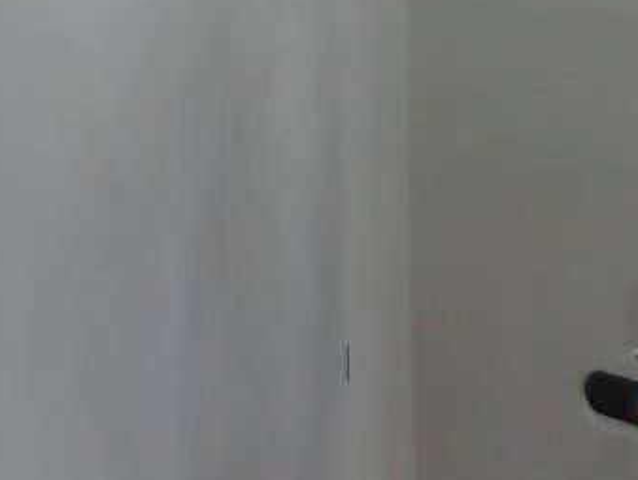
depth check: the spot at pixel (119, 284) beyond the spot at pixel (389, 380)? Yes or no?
No.
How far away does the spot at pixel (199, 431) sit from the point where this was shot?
I'd estimate 93.2 centimetres.
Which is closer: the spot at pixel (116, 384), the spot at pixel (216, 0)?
The spot at pixel (116, 384) is in front.
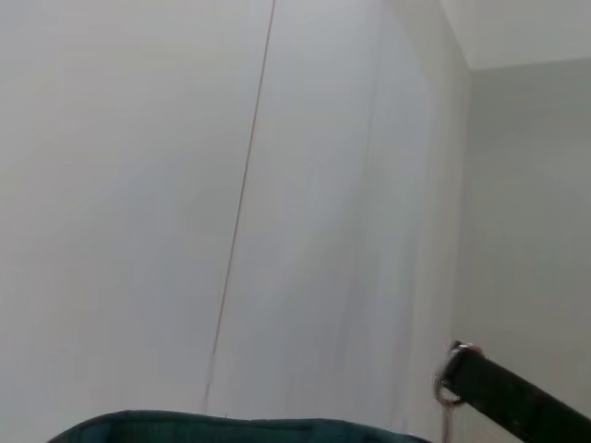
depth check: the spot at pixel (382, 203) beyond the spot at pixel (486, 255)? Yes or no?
No.
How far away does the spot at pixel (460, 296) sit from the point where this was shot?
I'd estimate 155.3 centimetres.
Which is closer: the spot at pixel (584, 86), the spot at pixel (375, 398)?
The spot at pixel (375, 398) is in front.
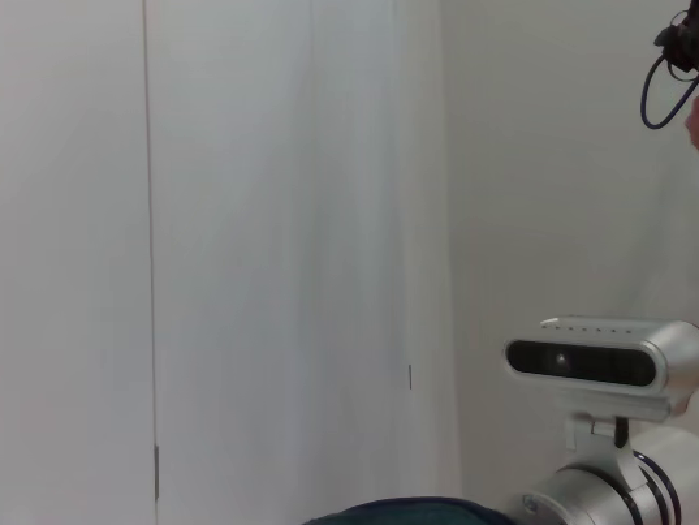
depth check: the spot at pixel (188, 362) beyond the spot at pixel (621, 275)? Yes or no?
No.
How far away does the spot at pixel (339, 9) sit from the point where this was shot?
I'd estimate 108.0 centimetres.
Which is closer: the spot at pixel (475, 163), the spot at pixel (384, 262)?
The spot at pixel (384, 262) is in front.
